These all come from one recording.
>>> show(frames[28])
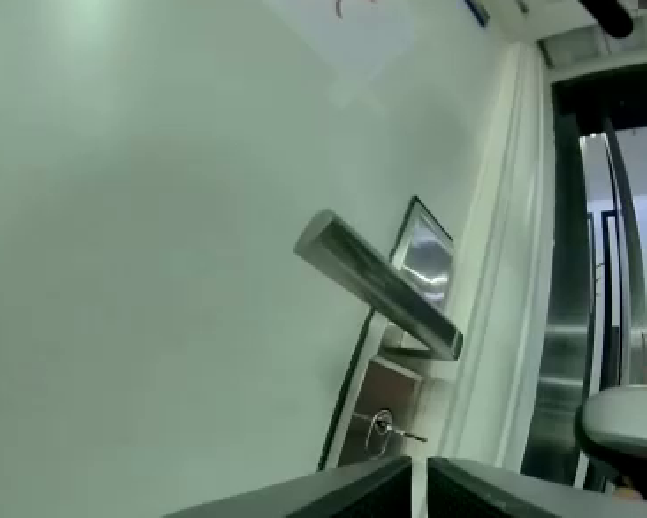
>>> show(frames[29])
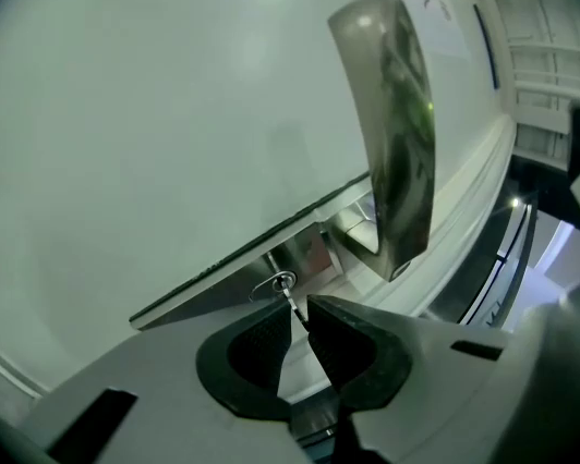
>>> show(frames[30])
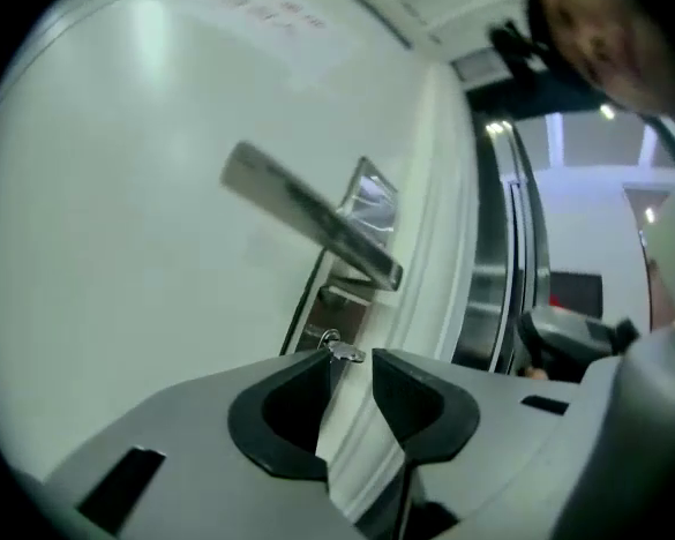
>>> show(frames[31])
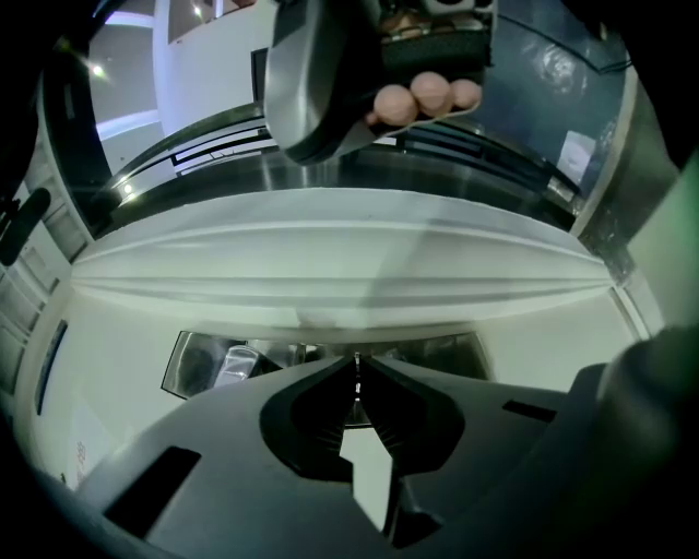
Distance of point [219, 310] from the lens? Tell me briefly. I'd say 0.128 m.
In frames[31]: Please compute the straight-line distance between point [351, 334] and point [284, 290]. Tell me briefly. About 0.068 m.
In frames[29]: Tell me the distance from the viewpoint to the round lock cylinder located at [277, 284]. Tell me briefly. Somewhere near 0.116 m.
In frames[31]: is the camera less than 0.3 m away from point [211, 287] Yes.
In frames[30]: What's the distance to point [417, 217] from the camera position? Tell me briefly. Close to 0.193 m.
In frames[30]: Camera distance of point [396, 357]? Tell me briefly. Looks like 0.090 m.
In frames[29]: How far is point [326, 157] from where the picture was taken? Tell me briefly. That's 0.097 m.
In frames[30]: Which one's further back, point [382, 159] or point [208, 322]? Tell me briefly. My answer is point [382, 159].
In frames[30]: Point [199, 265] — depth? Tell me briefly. It's about 0.097 m away.
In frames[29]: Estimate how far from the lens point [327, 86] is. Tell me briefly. 0.077 m or so.
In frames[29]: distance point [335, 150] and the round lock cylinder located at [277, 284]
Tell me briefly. ~0.100 m
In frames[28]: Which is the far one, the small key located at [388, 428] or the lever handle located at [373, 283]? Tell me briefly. The farther one is the small key.
